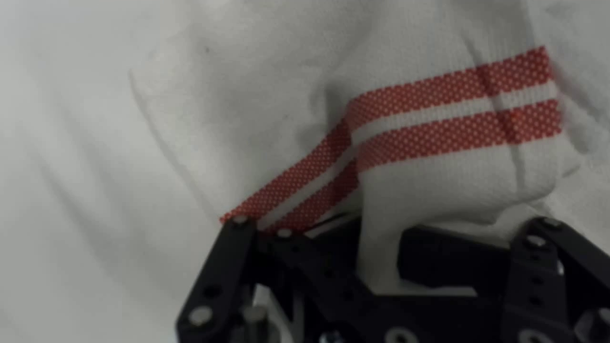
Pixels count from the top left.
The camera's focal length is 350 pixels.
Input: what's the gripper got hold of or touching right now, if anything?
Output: it looks to be touching or gripping a bunched-up part of the white cloth with red stripes.
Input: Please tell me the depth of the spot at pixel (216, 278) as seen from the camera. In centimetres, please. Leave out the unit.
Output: 9.7
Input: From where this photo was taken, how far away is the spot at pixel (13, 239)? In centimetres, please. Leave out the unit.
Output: 17.2
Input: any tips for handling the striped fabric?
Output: pinch it gently and lift slowly so the folds can fall open without snagging.
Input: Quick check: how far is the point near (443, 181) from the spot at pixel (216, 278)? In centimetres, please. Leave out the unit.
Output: 7.8
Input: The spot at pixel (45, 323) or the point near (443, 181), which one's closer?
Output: point near (443, 181)
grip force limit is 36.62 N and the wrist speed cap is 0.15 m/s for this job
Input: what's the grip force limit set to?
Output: 36.62 N
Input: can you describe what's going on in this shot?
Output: a white cloth with two red stripes lies crumpled and folded over a plain pale surface. black gripper parts with visible screws come in from the bottom edge, right up against the cloth.
